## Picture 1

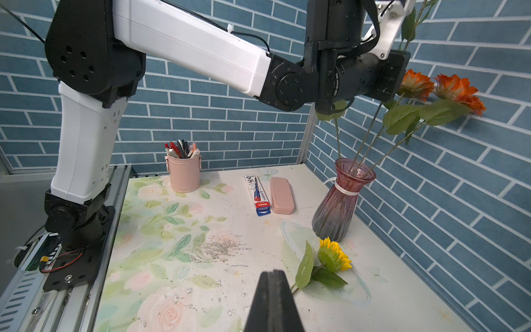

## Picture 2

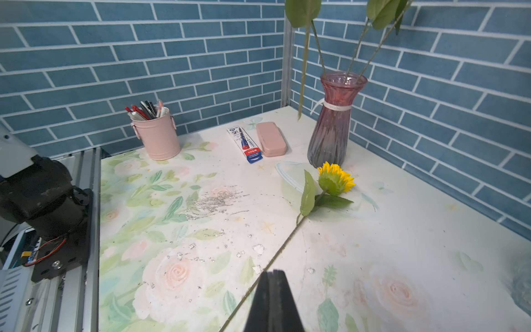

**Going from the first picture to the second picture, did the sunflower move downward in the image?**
No

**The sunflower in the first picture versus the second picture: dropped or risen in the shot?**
Dropped

